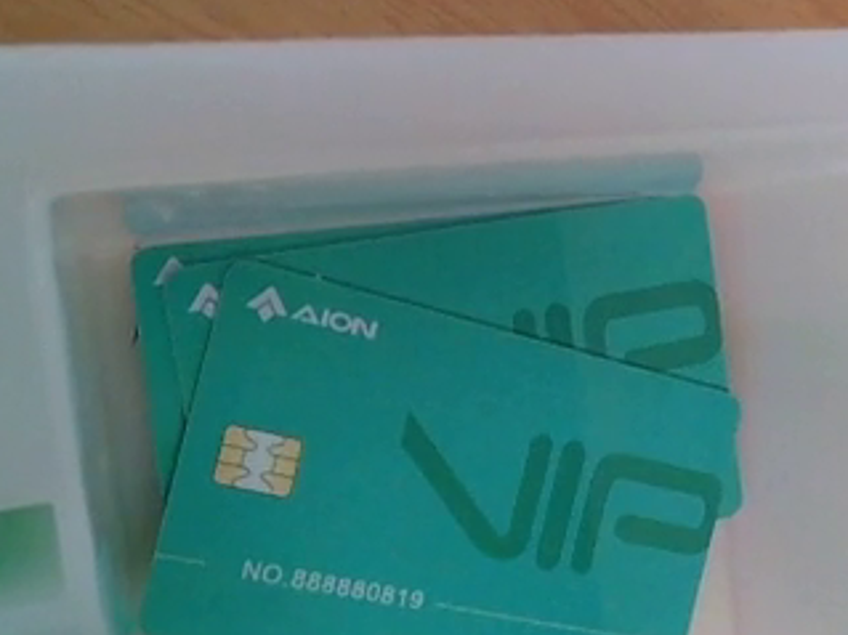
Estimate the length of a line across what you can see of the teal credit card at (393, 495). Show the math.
True size: about 8.5 cm
Opposite edges: (185, 444), (701, 572)
Size in pixels = sqrt((701 - 185)^2 + (572 - 444)^2) = 532 px
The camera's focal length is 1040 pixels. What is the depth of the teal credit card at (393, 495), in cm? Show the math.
Distance = focal length * true size / size in pixels = 1040 * 8.5 / 532 = 16.6 cm
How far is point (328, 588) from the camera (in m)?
0.153
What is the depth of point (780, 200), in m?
0.158
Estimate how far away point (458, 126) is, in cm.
8.4
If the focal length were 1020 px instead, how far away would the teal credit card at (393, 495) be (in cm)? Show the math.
Distance = focal length * true size / size in pixels = 1020 * 8.5 / 532 = 16.3 cm
